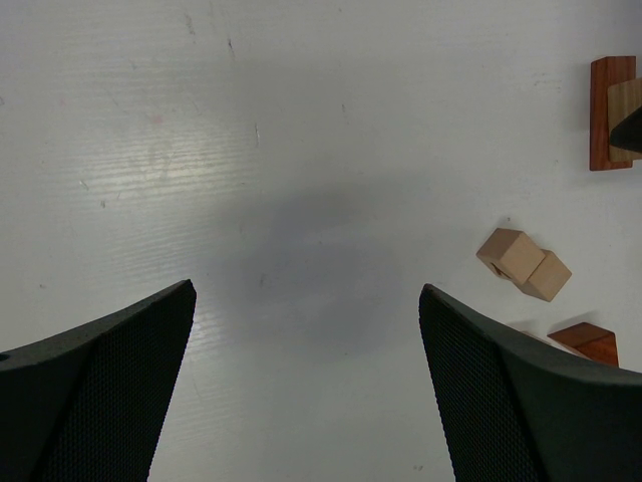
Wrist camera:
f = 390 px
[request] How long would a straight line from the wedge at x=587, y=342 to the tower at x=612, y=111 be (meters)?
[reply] about 0.188 meters
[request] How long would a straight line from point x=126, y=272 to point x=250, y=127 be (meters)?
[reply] about 0.128 meters
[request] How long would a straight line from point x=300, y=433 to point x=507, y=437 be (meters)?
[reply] about 0.256 meters
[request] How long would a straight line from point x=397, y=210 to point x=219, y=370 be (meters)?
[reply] about 0.177 meters
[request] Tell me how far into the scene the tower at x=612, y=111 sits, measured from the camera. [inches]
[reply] about 12.2 inches
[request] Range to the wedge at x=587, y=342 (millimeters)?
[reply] about 321 millimeters
